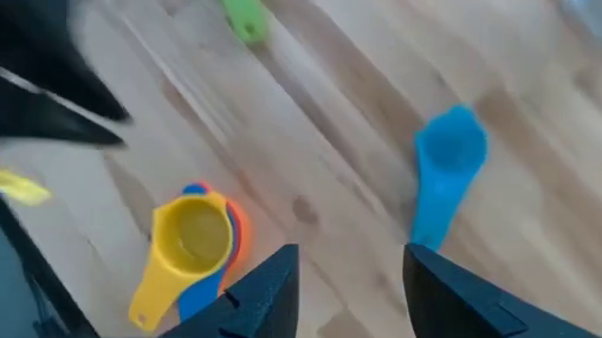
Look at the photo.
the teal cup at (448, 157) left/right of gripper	right
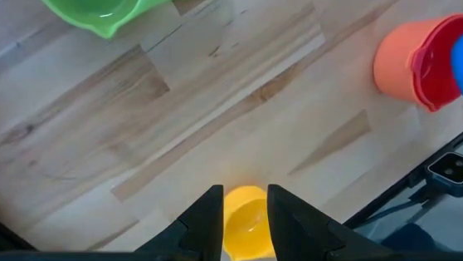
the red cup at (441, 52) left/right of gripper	right
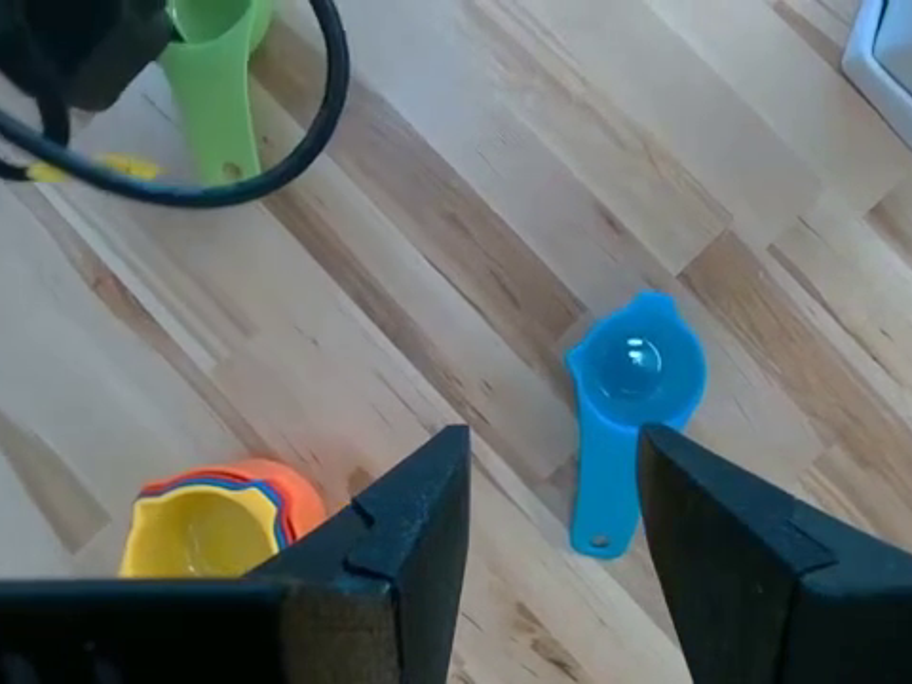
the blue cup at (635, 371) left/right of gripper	right
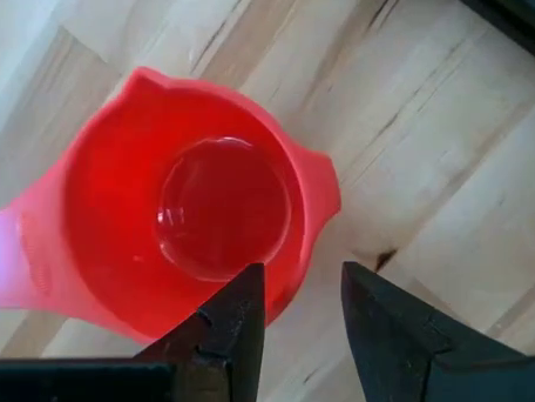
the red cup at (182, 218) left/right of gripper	left
